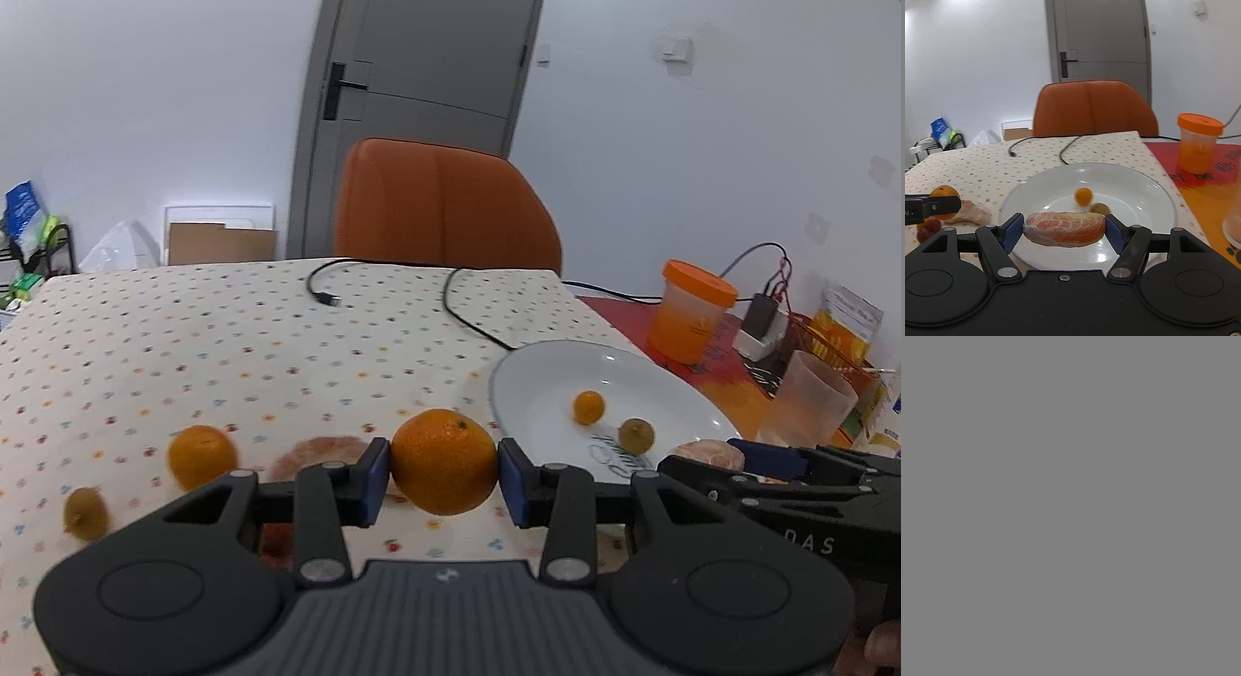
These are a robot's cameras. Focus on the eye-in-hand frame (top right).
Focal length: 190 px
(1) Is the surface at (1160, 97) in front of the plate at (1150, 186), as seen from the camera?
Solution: no
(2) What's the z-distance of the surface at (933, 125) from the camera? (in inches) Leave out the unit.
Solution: 59.2
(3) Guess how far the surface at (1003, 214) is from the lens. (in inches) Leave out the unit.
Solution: 8.2
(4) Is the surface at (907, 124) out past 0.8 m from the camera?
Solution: yes
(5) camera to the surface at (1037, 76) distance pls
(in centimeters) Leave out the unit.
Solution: 155.5
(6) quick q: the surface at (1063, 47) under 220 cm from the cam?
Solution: yes
